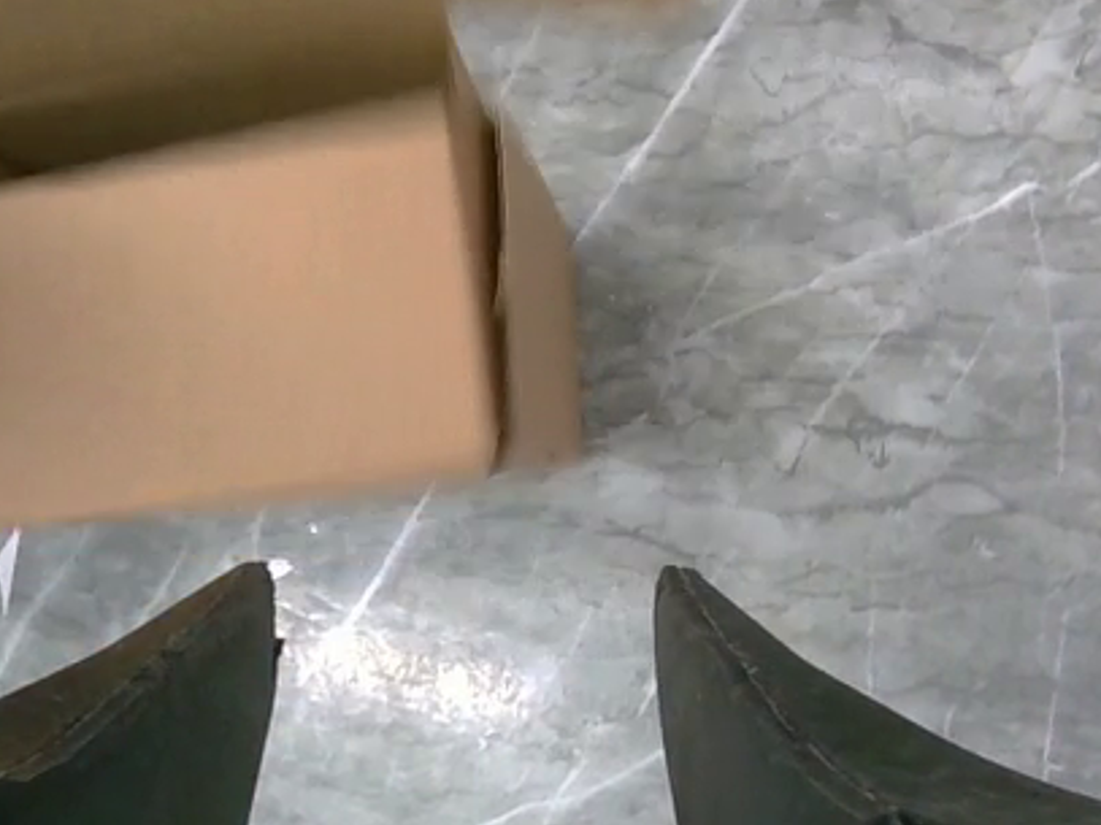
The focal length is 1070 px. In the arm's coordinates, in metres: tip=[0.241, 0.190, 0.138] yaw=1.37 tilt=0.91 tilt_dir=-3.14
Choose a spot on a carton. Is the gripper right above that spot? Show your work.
Carton: at (247, 258)
Going straight down, the gripper lands at: (611, 540)
Error right in the picture ≈ -0.045 m
Error up in the picture ≈ 0.053 m
Picture right, in the arm's axes = (cos(yaw), sin(yaw)) = (cos(1.37), sin(1.37)) = (0.199, 0.980)
Picture up, in the arm's axes = (-sin(yaw), cos(yaw)) = (-0.980, 0.199)
Move = error right × picture right + error up × picture up = -0.045 × (0.199, 0.980) + 0.053 × (-0.980, 0.199) = (-0.061, -0.034) m
Target = tip + move = (0.241, 0.190) + (-0.061, -0.034) = (0.180, 0.156) m
Length of the move = √((-0.061)² + (-0.034)²) = 0.070 m
Lined up (within 0.02 m)? 0.070 ≥ 0.02, so no
